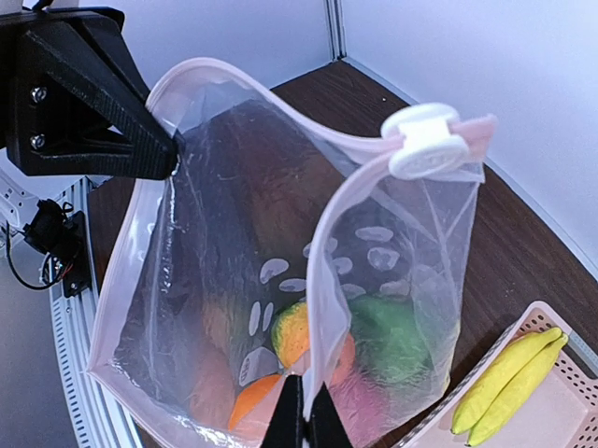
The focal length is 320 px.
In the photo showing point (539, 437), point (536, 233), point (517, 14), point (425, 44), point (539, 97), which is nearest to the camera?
point (539, 437)

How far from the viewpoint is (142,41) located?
50.0 centimetres

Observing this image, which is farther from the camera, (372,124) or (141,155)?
(372,124)

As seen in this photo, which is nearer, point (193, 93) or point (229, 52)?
point (193, 93)

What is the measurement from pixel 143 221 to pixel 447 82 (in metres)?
0.583

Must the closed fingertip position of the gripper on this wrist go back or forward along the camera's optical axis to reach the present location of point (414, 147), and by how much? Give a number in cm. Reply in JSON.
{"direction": "back", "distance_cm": 3.5}

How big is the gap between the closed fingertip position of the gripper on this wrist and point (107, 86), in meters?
0.123

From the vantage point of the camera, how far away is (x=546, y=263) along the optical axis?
38.4 centimetres

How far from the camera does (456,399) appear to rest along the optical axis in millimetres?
254

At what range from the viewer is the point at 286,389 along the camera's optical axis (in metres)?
0.082

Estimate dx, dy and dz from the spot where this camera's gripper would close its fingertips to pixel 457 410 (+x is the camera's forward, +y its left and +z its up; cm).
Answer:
(18.8, -16.9, -15.4)

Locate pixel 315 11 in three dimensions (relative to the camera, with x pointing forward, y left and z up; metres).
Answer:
(0.650, -0.028, 0.509)

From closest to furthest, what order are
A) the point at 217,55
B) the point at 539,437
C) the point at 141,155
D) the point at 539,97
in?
the point at 141,155 → the point at 539,437 → the point at 539,97 → the point at 217,55

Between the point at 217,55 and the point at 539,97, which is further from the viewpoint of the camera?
the point at 217,55

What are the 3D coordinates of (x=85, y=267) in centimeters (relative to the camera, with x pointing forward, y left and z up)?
(49.1, 40.6, -8.4)

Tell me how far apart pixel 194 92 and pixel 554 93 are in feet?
1.552

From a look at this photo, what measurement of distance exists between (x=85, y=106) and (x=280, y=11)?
2.156 ft

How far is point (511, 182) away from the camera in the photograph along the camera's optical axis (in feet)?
1.577

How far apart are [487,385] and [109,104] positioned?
16.08 inches

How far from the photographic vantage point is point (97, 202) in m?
0.589

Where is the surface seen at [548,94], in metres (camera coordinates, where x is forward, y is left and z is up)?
(0.336, -0.351, 0.183)

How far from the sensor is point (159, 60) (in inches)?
21.58

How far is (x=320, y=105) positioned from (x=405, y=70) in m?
0.200

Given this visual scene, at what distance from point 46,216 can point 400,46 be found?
0.745m

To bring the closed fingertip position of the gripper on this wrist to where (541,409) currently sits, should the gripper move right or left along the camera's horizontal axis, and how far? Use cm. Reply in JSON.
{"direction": "right", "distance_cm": 30.6}

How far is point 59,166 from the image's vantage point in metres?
0.100

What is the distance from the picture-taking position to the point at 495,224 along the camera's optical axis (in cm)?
43.3
